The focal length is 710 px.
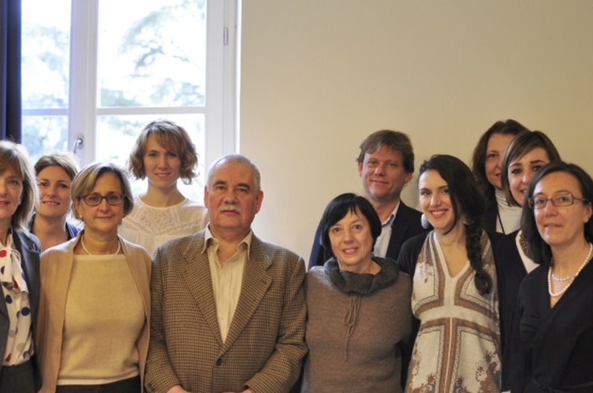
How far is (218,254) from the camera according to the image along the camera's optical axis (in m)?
2.64

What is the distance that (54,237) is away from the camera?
309 centimetres

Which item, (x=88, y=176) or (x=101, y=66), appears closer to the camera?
(x=88, y=176)

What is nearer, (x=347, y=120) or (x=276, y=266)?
(x=276, y=266)

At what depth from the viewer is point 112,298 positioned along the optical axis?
2.52 meters

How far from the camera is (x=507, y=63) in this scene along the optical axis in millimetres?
3466

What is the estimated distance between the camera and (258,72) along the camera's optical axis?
3607 millimetres

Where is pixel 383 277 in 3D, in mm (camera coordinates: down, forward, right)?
(290, 2535, 311)

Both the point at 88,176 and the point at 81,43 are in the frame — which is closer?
the point at 88,176

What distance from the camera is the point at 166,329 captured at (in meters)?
2.53

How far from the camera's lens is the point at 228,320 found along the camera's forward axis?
2.52 meters

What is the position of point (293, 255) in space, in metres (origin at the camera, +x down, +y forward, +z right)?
(0.22, 2.68, -0.01)

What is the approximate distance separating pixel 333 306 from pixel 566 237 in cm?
82

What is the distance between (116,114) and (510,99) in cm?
214

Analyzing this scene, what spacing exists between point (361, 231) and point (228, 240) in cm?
50

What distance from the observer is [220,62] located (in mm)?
3928

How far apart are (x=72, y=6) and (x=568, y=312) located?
3209mm

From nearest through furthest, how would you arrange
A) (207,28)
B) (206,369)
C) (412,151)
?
(206,369)
(412,151)
(207,28)

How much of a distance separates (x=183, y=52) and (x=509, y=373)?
2.55 meters

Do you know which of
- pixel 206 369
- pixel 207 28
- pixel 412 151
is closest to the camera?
pixel 206 369

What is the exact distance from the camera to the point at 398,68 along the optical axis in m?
3.53

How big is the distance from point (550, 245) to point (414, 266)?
21.3 inches

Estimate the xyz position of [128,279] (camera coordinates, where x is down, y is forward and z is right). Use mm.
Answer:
(300, 2567, -607)
